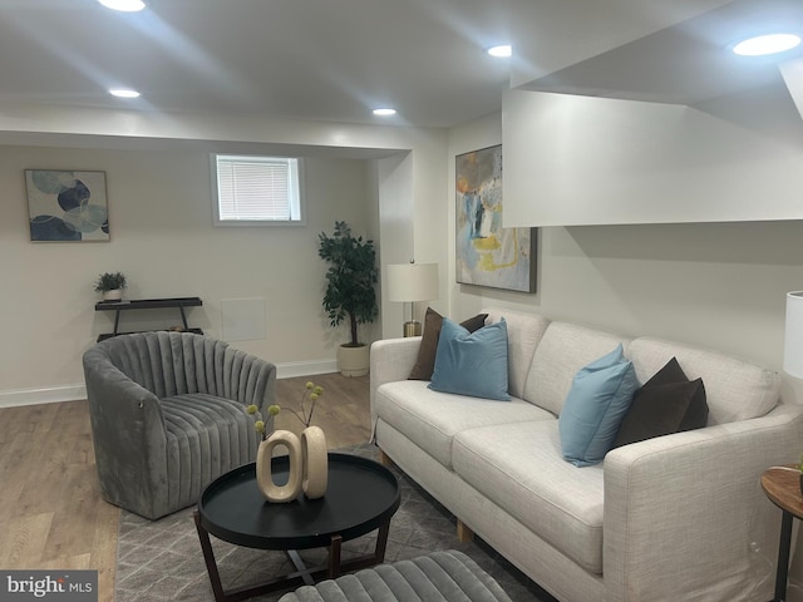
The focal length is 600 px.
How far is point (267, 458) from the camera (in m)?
2.24
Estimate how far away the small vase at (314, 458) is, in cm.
223.6
